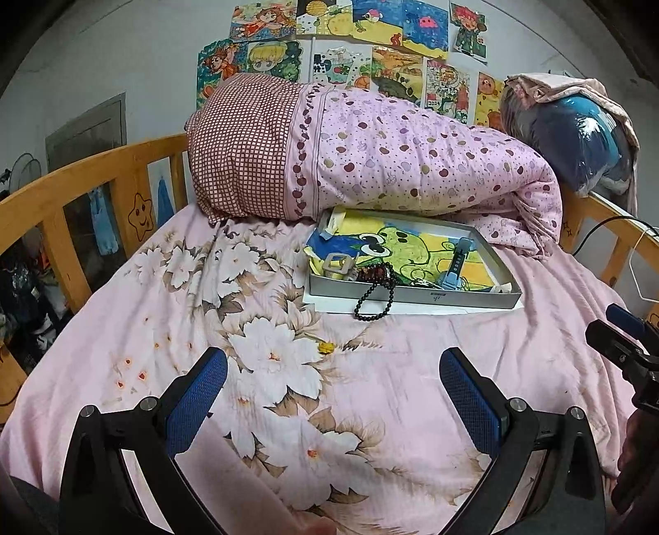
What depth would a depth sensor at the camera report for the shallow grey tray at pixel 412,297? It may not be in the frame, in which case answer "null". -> 34.5 cm.
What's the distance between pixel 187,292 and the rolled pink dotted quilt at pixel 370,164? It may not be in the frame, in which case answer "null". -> 38.3 cm.
